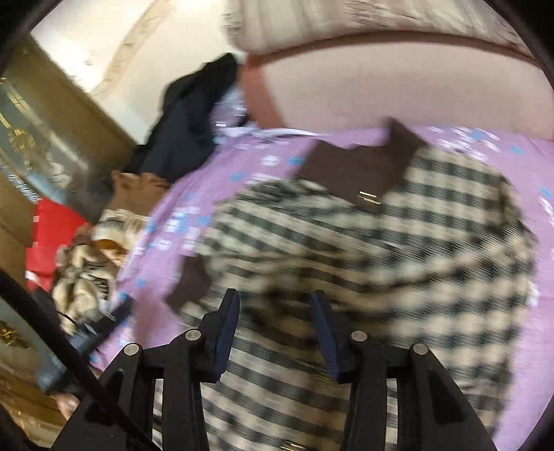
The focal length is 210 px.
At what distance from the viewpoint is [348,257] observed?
0.20 m

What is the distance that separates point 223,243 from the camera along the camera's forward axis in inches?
11.13

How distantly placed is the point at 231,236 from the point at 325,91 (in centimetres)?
30.3

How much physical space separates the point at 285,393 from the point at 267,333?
0.202 ft

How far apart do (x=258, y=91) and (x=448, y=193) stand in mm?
398

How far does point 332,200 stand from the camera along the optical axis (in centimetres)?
23.9

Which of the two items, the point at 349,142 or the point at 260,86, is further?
the point at 260,86

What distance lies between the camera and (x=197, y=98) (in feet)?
1.60

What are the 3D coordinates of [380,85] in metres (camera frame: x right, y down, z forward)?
(0.178, -0.257, 0.254)

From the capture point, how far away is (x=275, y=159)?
14.50 inches

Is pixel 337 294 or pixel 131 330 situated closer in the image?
pixel 337 294

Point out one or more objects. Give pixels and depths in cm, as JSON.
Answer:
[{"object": "headboard", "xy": [381, 93], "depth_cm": 26.5}, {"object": "checked jacket", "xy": [364, 243], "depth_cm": 20.2}, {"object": "striped blanket", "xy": [90, 256], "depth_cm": 37.9}]

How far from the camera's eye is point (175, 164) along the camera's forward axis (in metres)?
0.46

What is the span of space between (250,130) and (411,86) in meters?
0.36

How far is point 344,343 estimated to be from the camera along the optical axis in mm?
73

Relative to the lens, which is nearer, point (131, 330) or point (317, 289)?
point (317, 289)

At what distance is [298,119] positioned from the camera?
0.39m

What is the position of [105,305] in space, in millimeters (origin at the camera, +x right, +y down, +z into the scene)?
(-403, 157, 375)
